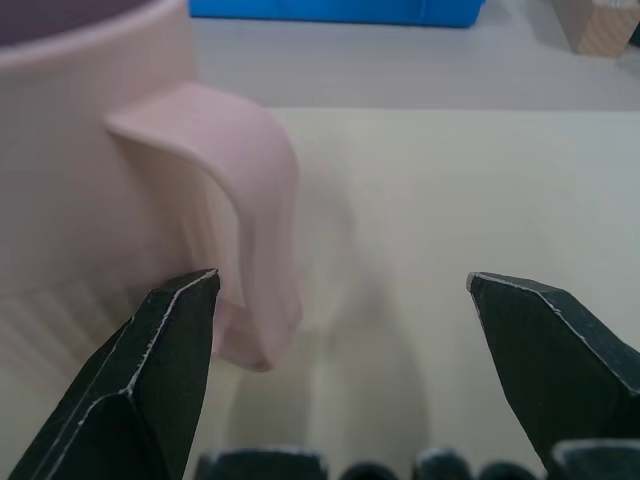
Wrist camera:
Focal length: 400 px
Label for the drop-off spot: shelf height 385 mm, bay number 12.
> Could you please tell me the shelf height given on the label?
The shelf height given on the label is 385 mm.
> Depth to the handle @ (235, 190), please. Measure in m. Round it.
0.07
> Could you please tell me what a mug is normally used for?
A mug is normally used for drinking, often hot drinks such as tea or coffee.
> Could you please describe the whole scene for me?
A pale pink mug stands on a cream-coloured surface at the left, with its handle between the two dark fingers of a gripper. Behind it, on a light grey surface, are part of a bright blue object and a piece of what looks like wood.
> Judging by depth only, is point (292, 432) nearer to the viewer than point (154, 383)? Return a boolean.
False
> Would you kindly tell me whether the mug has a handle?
Yes, the mug has a handle.
